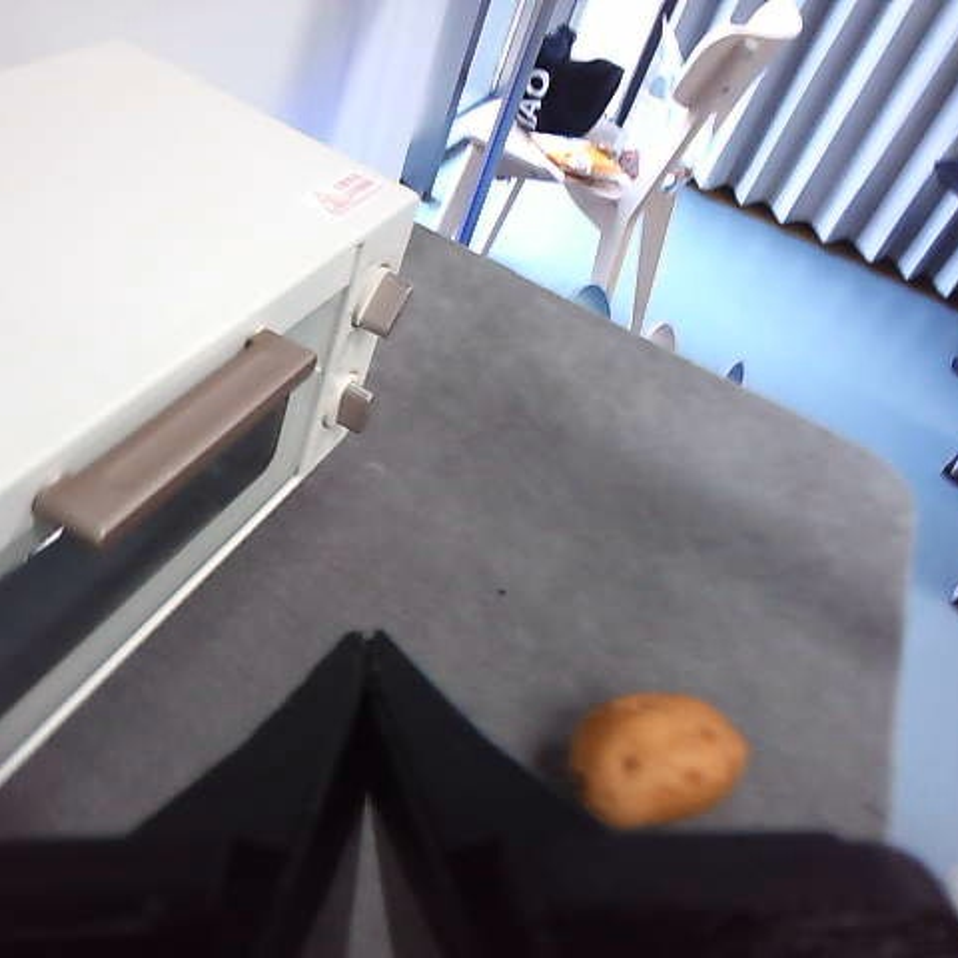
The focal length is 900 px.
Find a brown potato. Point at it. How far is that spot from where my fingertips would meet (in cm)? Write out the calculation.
Where the fingertips would meet: at (371, 698), depth ~ 12.3 cm
Brown potato: at (657, 757), depth ~ 44.5 cm
Ahead = object depth - fingertip depth = 44.5 - 12.3 = 32.2 cm
Right of the fingertips ~ 14.2 cm
Down from the fingertips ~ 10.6 cm
Distance = sqrt(ahead**2 + right**2 + down**2) = sqrt(32.2**2 + 14.2**2 + 10.6**2) = 36.8 cm
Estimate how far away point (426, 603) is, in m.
0.548
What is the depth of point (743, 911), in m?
0.052
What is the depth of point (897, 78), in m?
2.715
